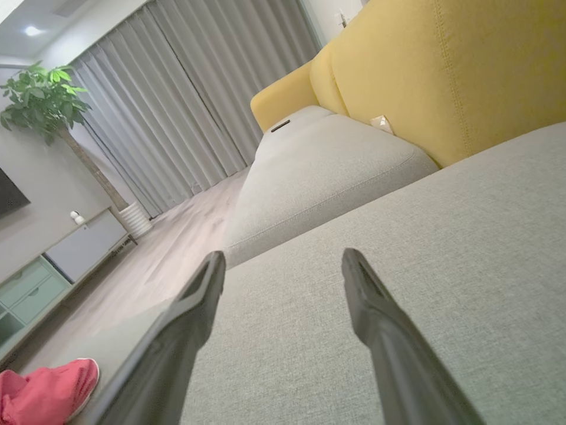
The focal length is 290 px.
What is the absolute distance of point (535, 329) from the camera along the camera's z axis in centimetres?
18.0

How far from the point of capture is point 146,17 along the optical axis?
3314 millimetres

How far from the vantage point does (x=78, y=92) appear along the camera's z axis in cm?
320.6

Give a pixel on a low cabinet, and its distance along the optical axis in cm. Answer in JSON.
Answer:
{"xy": [20, 294], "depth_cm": 181.7}

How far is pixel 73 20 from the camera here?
325.0cm

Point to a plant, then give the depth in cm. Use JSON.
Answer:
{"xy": [43, 100], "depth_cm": 280.1}

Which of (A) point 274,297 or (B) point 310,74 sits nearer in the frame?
(A) point 274,297

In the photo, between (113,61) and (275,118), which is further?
(113,61)

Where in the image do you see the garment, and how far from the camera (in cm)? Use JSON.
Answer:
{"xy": [31, 392], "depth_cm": 31.6}

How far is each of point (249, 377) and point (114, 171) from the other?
4.20 metres

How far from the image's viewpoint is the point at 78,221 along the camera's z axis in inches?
115.48

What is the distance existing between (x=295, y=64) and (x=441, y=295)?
3697mm

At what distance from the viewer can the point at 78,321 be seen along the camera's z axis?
1.87 metres

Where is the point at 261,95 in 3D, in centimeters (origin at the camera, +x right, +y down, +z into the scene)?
(-20.5, -109.8, 284.2)

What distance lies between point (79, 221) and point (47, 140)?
92.0 cm

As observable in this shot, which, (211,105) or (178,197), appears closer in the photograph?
(211,105)

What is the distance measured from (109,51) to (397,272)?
424.9 cm

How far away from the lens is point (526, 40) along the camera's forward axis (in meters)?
0.48

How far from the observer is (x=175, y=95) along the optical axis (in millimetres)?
3596

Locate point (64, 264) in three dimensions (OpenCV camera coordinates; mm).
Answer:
(-1708, 406, 2200)
